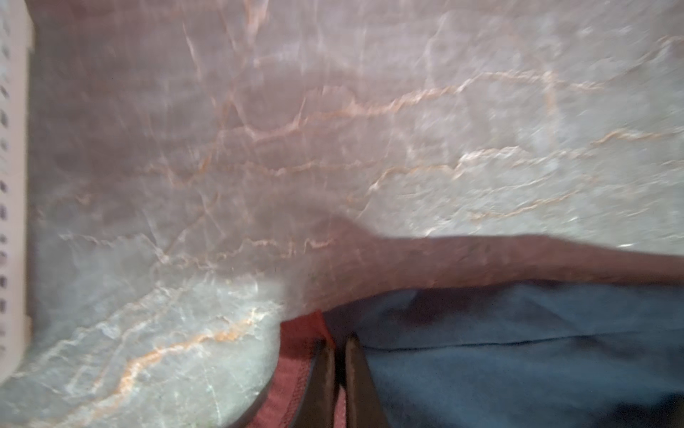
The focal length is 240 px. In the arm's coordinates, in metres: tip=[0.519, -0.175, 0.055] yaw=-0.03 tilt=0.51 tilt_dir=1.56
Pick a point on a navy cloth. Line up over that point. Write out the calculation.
Navy cloth: at (530, 354)
Going straight down, the gripper lands at: (338, 313)
Offset right in the image ≈ 0.105 m
Offset up in the image ≈ -0.020 m
Image right, in the arm's axes = (cos(yaw), sin(yaw)) = (cos(-0.03), sin(-0.03)) = (1.000, -0.030)
Image up, in the arm's axes = (-sin(yaw), cos(yaw)) = (0.030, 1.000)
Move = offset right · image right + offset up · image up = 0.105 · (1.000, -0.030) + (-0.020) · (0.030, 1.000) = (0.104, -0.023) m
Target = tip + move = (0.519, -0.175) + (0.104, -0.023) = (0.623, -0.198) m
Length of the move = √(0.104² + (-0.023)²) = 0.107 m
Already lined up (within 0.02 m)? 0.107 ≥ 0.02, so no
